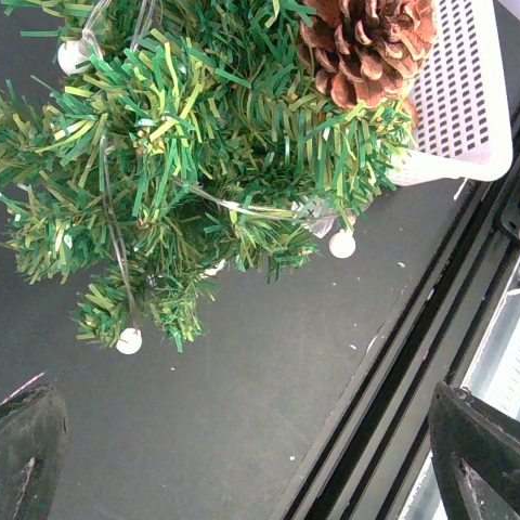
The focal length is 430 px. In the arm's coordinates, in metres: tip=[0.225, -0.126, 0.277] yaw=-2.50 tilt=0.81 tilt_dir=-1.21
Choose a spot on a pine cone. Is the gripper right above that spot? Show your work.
Pine cone: pixel (371, 46)
Where the gripper would land: (161, 406)
Offset right in the image ≈ 0.035 m
Offset up in the image ≈ 0.104 m
Image right, in the arm's axes = (cos(yaw), sin(yaw)) = (cos(-2.50), sin(-2.50)) = (-0.801, -0.598)
Image up, in the arm's axes = (-sin(yaw), cos(yaw)) = (0.598, -0.801)
Move = offset right × image right + offset up × image up = 0.035 × (-0.801, -0.598) + 0.104 × (0.598, -0.801) = (0.034, -0.104) m
New position = tip + move = (0.225, -0.126) + (0.034, -0.104) = (0.259, -0.230) m
Distance to move = √(0.034² + (-0.104)²) = 0.109 m
Lined up (within 0.02 m)? 0.109 ≥ 0.02, so no
